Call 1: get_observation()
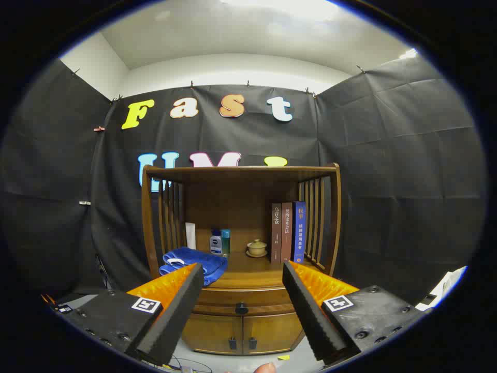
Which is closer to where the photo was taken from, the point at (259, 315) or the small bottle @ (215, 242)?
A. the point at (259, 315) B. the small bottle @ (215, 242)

A

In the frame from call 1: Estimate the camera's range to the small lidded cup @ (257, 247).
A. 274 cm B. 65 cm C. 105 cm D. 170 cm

B

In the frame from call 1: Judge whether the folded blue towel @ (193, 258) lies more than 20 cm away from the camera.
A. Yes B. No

A

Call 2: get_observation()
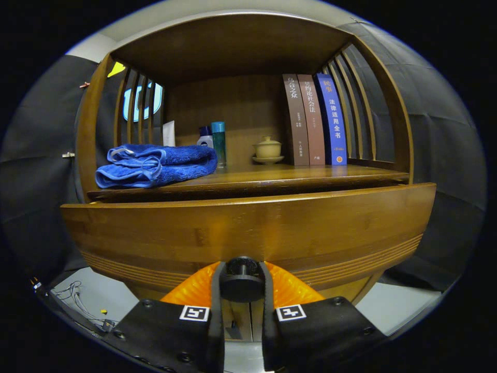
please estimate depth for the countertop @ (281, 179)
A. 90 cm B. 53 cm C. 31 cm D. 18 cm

D

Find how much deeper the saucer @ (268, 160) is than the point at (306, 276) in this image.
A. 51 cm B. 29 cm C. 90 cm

B

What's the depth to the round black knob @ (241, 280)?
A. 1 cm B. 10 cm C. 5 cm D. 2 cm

B

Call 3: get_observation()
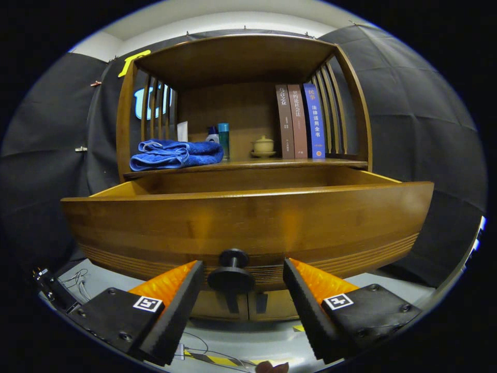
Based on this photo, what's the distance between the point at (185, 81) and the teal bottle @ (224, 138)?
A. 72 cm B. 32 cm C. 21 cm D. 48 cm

B

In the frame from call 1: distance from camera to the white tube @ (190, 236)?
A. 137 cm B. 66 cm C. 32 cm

B

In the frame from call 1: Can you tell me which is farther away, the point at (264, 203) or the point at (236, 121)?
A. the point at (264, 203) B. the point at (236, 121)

B

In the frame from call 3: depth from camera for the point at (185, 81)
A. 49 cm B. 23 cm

A

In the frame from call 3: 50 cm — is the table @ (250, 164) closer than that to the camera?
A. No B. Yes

B

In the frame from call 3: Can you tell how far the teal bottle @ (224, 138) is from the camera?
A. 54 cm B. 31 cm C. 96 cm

A

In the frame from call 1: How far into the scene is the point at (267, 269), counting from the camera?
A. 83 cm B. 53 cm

B

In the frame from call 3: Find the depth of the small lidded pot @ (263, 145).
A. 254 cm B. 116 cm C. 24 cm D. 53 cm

D

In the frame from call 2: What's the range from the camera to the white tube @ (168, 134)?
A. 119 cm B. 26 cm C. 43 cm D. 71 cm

C

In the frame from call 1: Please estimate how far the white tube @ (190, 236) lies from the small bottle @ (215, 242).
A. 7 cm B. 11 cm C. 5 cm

B

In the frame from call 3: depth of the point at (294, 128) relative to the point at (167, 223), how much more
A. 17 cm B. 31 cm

B

